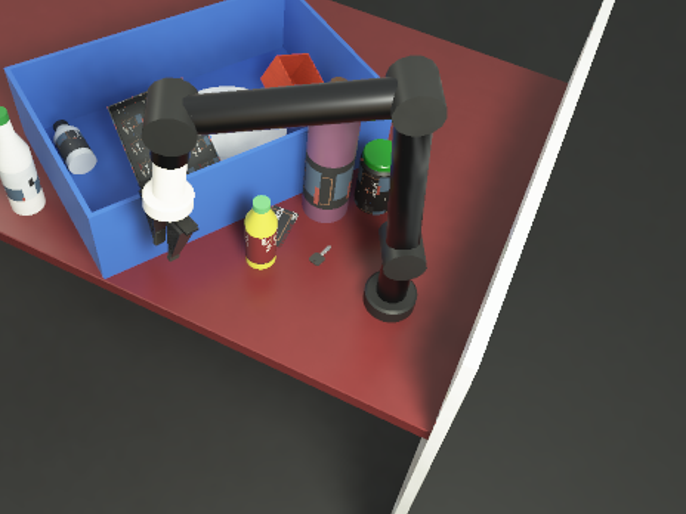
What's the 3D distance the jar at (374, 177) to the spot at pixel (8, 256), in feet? About 4.8 ft.
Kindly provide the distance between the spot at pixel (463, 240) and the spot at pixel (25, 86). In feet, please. About 2.9 ft.
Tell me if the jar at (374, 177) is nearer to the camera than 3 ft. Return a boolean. False
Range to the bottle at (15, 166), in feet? About 4.2 ft.
